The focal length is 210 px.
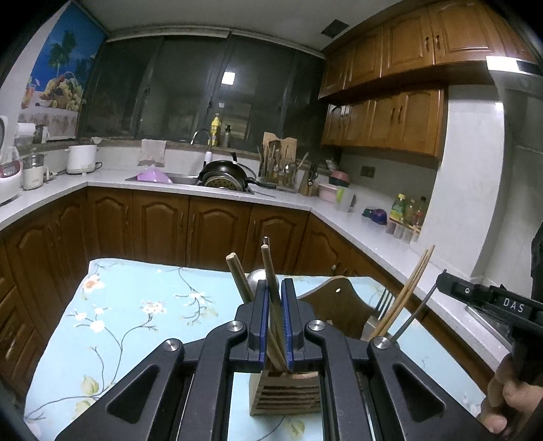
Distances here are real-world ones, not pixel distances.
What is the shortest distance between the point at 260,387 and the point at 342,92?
1805mm

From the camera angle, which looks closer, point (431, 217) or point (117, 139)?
point (431, 217)

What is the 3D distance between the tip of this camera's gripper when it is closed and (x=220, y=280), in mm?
335

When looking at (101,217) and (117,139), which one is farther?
(117,139)

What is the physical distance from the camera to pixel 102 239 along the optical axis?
986 millimetres

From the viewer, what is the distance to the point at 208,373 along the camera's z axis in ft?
0.171

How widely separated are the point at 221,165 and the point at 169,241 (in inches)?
21.53

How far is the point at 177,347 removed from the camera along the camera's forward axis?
6.2cm

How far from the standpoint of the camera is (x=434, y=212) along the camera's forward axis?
773 millimetres

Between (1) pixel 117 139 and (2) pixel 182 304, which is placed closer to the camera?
(2) pixel 182 304

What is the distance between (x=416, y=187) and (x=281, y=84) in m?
1.457

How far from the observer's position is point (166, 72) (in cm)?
125.9

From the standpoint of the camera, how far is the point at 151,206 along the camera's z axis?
1.030 m

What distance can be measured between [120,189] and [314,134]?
170.5cm

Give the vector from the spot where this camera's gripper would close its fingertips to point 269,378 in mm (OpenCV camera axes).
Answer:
(-1, 70, -4)

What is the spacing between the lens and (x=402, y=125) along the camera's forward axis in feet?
2.827

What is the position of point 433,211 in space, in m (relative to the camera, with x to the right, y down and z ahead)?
(0.759, -0.102, 0.782)

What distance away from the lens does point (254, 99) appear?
1.607 meters

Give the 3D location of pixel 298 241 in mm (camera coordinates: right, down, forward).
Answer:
(168, 49, 1292)

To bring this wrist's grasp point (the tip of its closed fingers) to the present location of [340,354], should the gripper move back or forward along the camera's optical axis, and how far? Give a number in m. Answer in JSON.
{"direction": "back", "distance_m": 0.070}

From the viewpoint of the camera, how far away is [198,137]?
1558 mm

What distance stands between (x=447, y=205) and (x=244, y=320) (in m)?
1.007

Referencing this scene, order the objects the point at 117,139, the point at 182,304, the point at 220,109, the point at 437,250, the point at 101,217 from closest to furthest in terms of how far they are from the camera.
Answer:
the point at 182,304
the point at 437,250
the point at 101,217
the point at 117,139
the point at 220,109

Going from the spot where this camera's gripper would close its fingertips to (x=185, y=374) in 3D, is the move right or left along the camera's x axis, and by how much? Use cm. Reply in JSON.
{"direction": "left", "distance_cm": 3.0}

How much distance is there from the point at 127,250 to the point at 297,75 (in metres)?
2.031

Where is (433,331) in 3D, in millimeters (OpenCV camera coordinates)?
(437, 265, 401)

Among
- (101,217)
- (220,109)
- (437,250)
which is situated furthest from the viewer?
(220,109)
